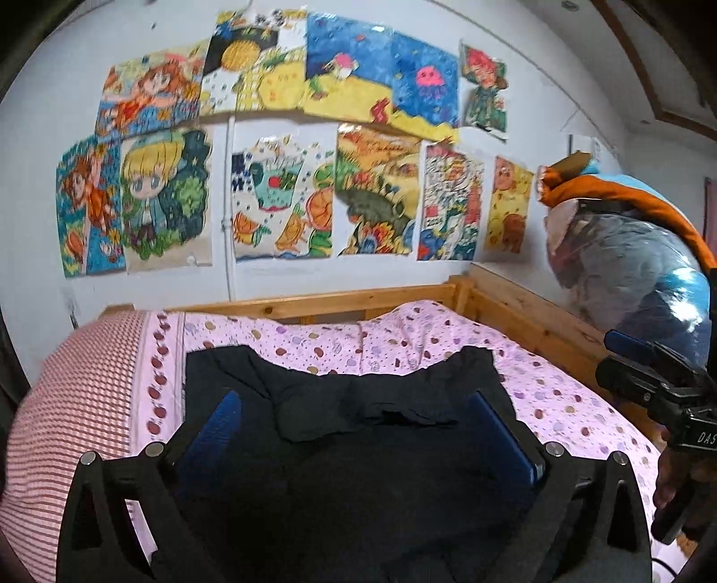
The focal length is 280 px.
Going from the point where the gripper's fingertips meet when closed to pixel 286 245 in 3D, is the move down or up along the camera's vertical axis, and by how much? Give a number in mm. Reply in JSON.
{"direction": "up", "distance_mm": 209}

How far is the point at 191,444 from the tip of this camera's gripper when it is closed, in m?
0.080

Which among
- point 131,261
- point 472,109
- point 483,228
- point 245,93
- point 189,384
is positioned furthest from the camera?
point 483,228

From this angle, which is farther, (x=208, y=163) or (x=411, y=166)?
(x=411, y=166)

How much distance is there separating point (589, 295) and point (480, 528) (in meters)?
0.548

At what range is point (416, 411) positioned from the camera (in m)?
0.330

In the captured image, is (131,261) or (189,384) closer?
(189,384)

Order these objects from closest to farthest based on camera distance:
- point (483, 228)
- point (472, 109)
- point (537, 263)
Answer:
point (472, 109) → point (483, 228) → point (537, 263)

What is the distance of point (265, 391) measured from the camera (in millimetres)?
346

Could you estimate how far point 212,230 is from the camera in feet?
1.939

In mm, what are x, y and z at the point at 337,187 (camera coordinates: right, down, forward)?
(-42, -323, 661)

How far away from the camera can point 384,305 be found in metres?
0.781

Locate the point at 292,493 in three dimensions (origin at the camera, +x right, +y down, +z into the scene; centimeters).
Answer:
(-6.2, 18.3, 23.3)

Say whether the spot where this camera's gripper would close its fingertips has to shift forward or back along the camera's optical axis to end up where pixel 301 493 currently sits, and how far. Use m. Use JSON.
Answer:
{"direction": "forward", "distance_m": 0.102}

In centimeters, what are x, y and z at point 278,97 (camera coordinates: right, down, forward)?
(-17.9, -51.2, 49.0)

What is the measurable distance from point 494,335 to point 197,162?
804 mm

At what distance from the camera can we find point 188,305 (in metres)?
0.641

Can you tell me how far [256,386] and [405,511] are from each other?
24.2 cm

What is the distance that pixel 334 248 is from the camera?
2.396 feet

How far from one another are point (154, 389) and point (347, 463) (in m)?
0.262

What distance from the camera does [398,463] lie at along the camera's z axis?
0.268 meters

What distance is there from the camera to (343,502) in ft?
0.737

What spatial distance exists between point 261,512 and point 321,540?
64 millimetres

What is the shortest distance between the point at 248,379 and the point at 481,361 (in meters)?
0.384

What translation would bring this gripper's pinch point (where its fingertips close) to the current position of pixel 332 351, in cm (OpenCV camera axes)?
(-3.9, 3.7, 37.9)

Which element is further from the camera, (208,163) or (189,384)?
(208,163)

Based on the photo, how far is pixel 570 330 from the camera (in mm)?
535
